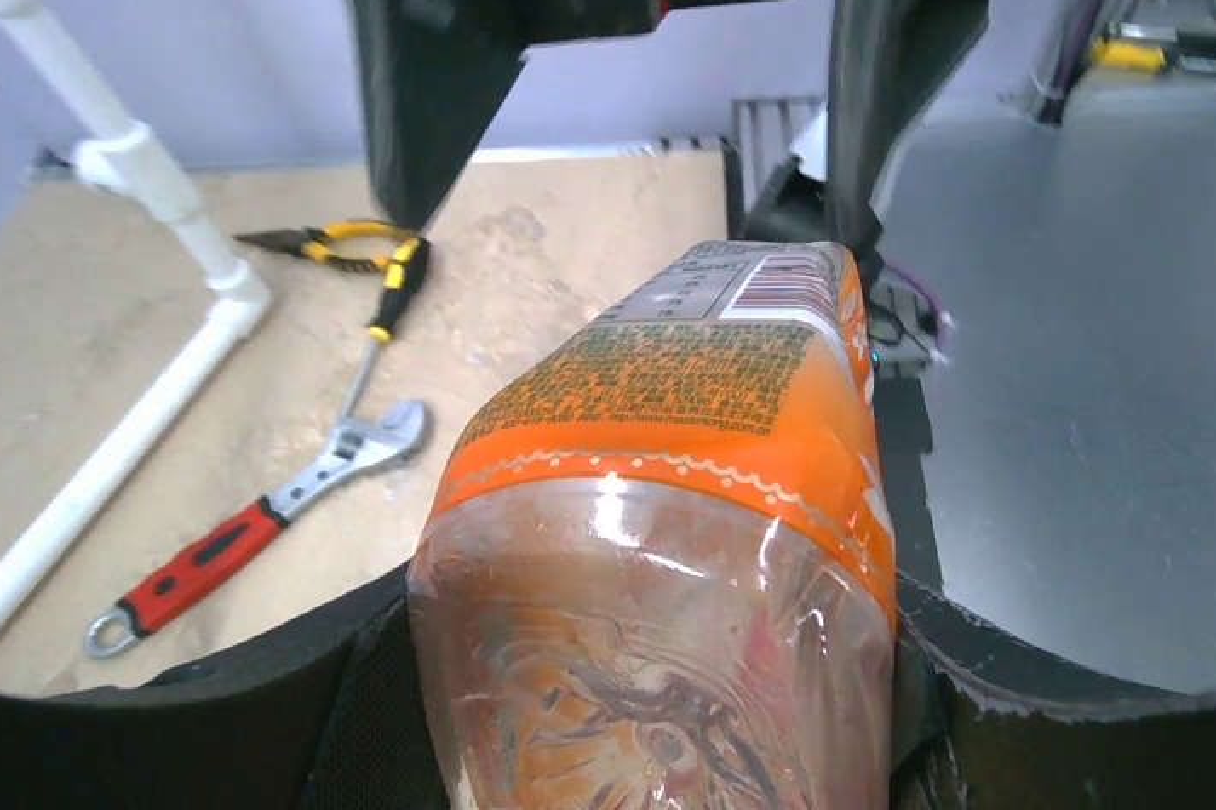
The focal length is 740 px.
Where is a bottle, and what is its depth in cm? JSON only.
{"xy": [678, 555], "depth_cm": 8.3}
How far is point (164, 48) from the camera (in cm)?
69.3
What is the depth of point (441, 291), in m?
0.634
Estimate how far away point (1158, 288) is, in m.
0.592
